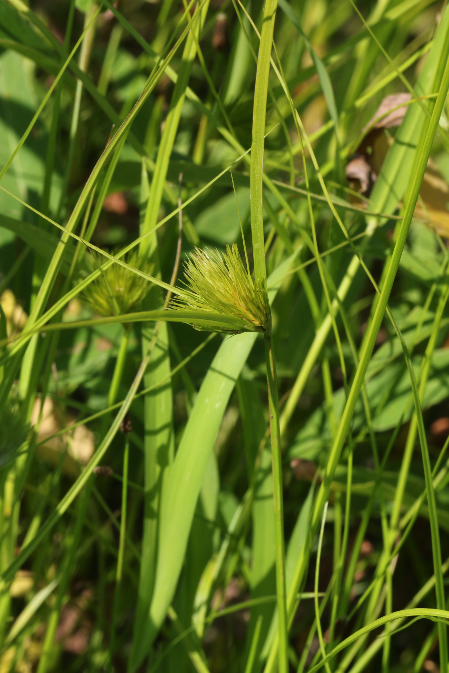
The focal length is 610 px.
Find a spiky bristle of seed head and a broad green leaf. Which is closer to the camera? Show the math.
Spiky bristle of seed head: at (223, 289), depth ≈ 10.8 cm
Broad green leaf: at (196, 464), depth ≈ 15.5 cm
Depths: 10.8 < 15.5
Closer to the camera: spiky bristle of seed head
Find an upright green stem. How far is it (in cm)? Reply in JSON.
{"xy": [118, 367], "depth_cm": 15.3}
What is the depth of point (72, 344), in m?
0.207
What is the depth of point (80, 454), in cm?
22.9
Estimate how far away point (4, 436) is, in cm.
14.8
